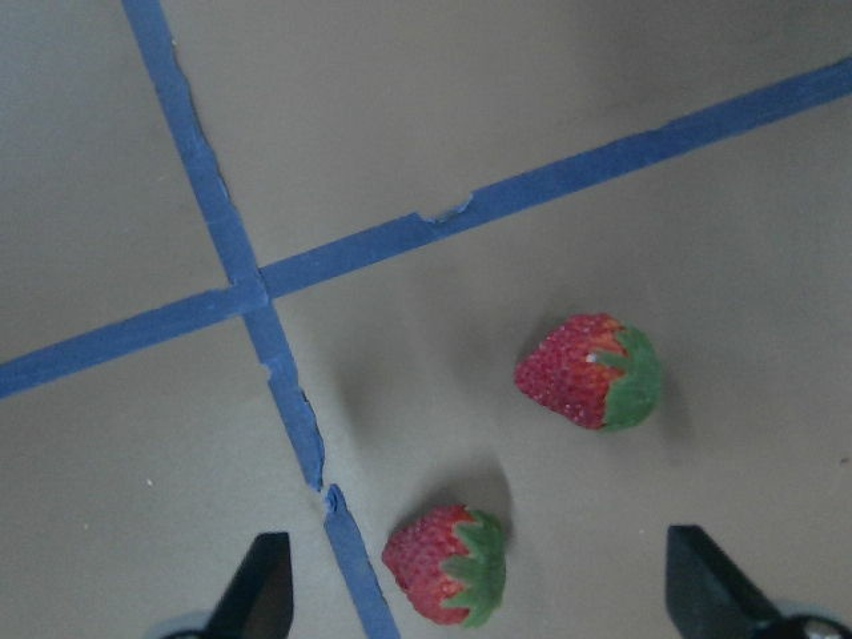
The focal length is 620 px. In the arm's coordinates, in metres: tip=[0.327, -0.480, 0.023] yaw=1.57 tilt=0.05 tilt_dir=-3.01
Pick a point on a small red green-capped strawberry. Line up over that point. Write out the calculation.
Small red green-capped strawberry: at (445, 559)
Where the gripper would land: (473, 532)
Gap right in the picture: about -0.008 m
Gap up in the picture: about -0.005 m
Picture right, in the arm's axes = (cos(yaw), sin(yaw)) = (cos(1.57), sin(1.57)) = (0.001, 1.000)
Picture up, in the arm's axes = (-sin(yaw), cos(yaw)) = (-1.000, 0.001)
Move = gap right * picture right + gap up * picture up = -0.008 * (0.001, 1.000) + (-0.005) * (-1.000, 0.001) = (0.005, -0.008) m
Goal = tip + move = (0.327, -0.480) + (0.005, -0.008) = (0.332, -0.488) m
Distance to move = sqrt(0.005^2 + (-0.008)^2) = 0.009 m
Lined up before the move (within 0.02 m)? 0.009 < 0.02, so yes
